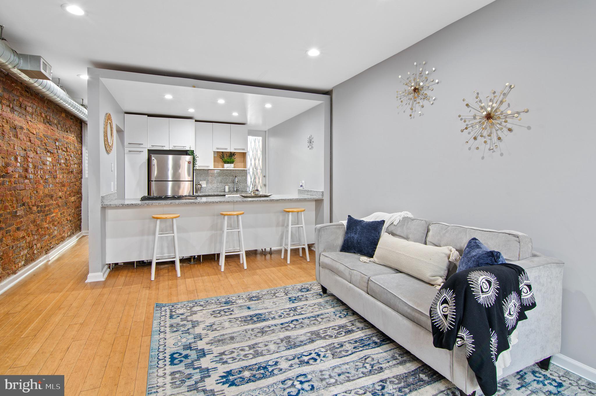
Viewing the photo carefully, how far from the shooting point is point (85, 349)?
222cm

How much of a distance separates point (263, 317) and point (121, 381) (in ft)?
3.73

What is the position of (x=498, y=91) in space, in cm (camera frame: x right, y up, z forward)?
(153, 81, 239)

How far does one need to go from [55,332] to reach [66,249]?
136 inches

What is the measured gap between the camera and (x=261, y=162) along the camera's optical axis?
749cm

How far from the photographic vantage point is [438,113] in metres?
2.90

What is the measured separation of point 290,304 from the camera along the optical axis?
301cm

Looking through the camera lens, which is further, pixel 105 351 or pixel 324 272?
pixel 324 272

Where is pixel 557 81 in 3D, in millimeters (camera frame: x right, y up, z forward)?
(1694, 763, 2051)

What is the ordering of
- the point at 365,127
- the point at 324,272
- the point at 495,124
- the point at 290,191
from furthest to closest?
the point at 290,191 > the point at 365,127 > the point at 324,272 > the point at 495,124

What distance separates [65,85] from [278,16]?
383 centimetres

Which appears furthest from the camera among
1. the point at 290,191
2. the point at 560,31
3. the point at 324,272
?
the point at 290,191

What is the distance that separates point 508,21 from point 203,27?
2.48 metres

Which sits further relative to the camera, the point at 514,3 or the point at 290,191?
the point at 290,191

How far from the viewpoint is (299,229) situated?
5039 millimetres

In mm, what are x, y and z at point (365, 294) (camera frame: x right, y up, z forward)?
(531, -756, 2463)

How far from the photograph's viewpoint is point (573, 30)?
196 centimetres

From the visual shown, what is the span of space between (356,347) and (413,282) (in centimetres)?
63

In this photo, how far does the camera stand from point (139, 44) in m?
3.18

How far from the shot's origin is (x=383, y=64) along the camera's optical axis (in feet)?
11.8

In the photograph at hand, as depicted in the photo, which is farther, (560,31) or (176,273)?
(176,273)

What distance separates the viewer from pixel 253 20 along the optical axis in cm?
272

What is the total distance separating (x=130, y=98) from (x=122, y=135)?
1.30 metres
